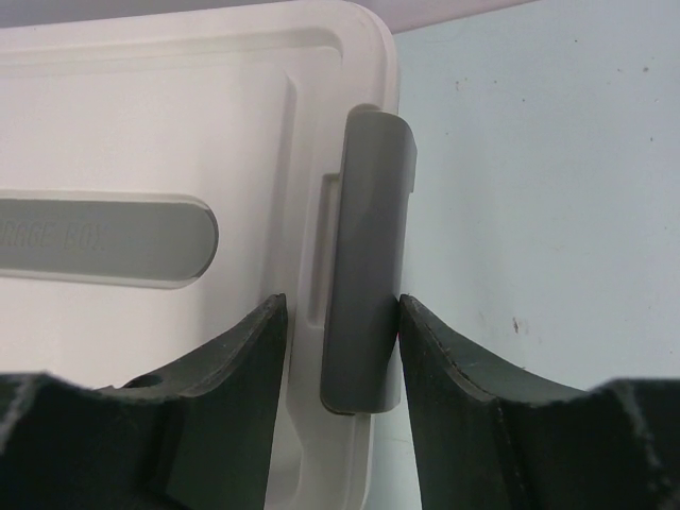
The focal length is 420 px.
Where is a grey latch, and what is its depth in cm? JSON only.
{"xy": [378, 167], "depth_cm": 14.0}
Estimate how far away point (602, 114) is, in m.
0.281
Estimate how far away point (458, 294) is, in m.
0.276
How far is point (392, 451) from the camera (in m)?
0.264
